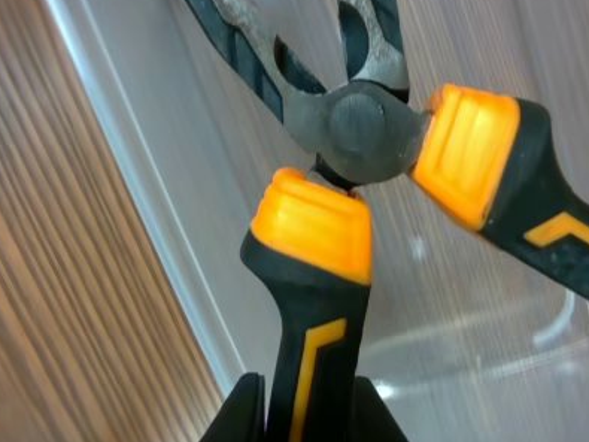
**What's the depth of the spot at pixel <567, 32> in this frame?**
Relative to the camera, the spot at pixel <567, 32> sits at a depth of 9.2 in.

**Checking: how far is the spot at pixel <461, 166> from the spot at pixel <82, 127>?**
The direct distance between the spot at pixel <461, 166> and the spot at pixel <82, 127> works out to 9.7 in.

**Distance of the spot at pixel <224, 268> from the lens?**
The spot at pixel <224, 268> is at a depth of 11.1 in.

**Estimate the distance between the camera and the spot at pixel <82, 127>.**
The spot at pixel <82, 127> appears at a camera distance of 10.6 in.

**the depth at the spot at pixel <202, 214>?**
The range from the camera to the spot at pixel <202, 214> is 10.8 in.

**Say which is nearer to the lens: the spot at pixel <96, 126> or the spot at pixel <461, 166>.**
For the spot at pixel <96, 126> versus the spot at pixel <461, 166>, closer to the camera is the spot at pixel <461, 166>.

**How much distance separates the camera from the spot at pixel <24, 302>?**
From the viewpoint of this photo, the spot at pixel <24, 302> is 11.9 in away.

